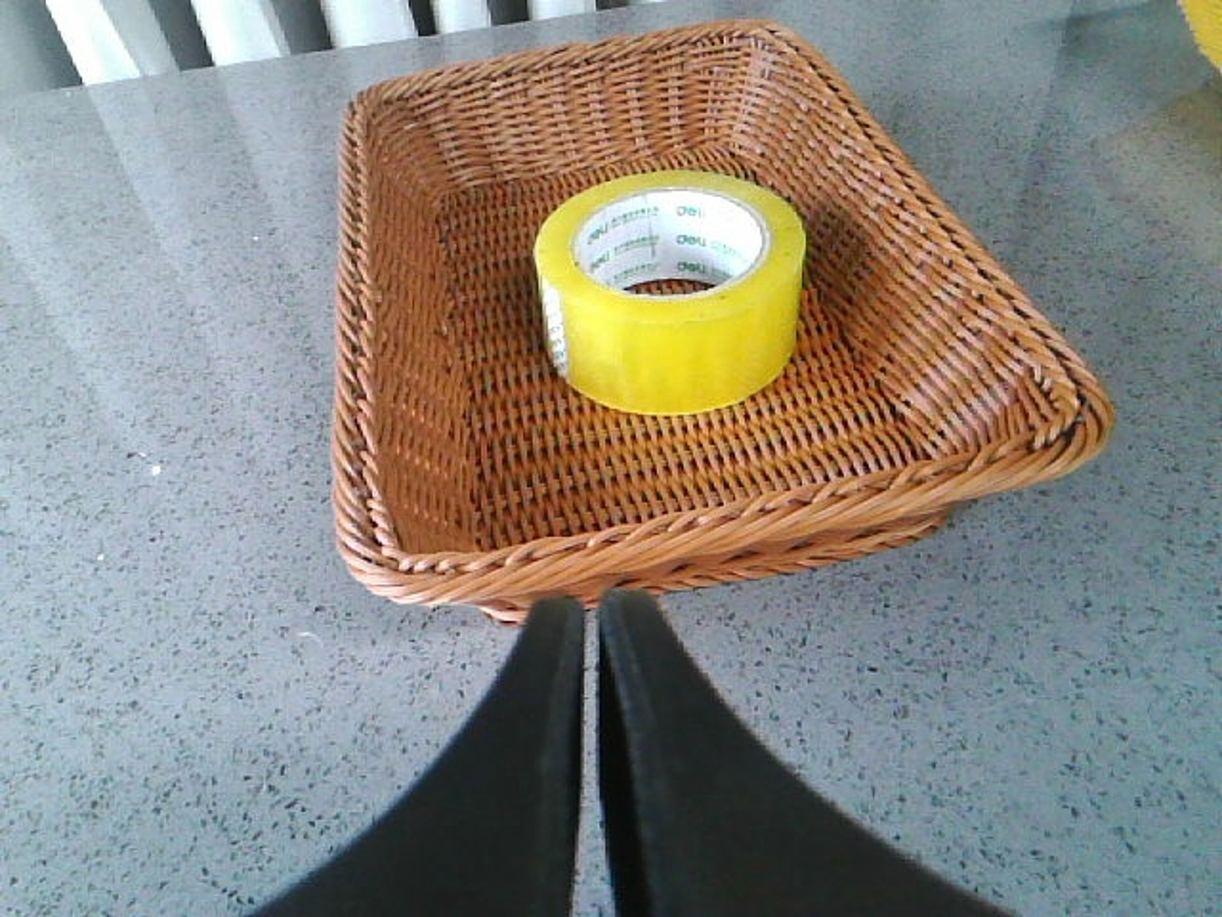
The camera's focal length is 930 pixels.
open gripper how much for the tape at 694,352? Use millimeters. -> Roughly 101 mm.
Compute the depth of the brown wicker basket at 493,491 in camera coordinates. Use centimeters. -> Looks like 35.4 cm.
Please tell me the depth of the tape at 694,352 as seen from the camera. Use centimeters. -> The tape at 694,352 sits about 35.1 cm away.
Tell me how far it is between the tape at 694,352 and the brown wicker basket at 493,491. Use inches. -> Somewhere around 3.6 in.
